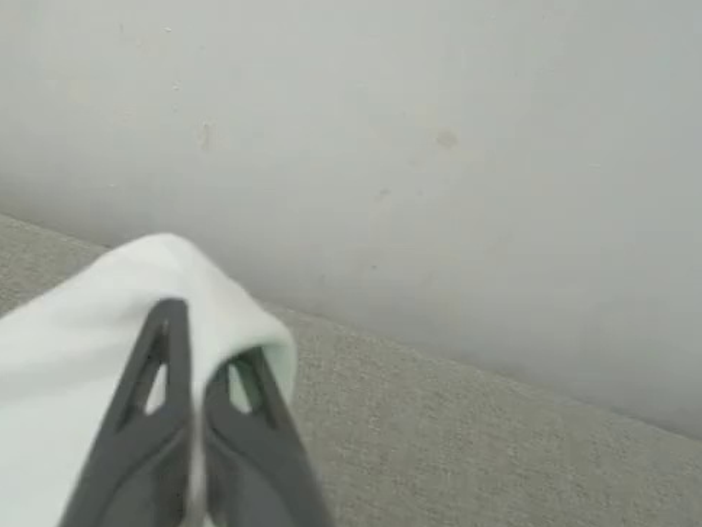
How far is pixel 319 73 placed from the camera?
373 millimetres

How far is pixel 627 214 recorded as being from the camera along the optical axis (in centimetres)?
39.4

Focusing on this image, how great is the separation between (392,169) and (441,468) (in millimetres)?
181

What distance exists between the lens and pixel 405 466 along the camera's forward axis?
26.7cm

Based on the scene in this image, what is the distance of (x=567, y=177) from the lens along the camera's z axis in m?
0.39

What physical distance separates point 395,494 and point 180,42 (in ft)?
0.83

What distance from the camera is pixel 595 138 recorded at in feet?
1.22

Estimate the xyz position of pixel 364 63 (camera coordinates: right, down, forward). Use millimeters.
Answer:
(6, -99, 365)

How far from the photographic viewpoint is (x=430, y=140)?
387mm

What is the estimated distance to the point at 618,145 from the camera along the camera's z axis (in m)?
0.37

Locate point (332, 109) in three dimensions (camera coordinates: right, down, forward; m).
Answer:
(-0.010, -0.081, 0.386)

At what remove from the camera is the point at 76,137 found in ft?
1.40

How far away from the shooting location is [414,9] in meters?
0.34

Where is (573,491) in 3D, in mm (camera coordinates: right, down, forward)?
(80, 83, 278)

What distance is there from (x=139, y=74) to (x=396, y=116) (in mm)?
143

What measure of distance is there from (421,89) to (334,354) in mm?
147

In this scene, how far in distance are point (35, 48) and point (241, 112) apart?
126 millimetres
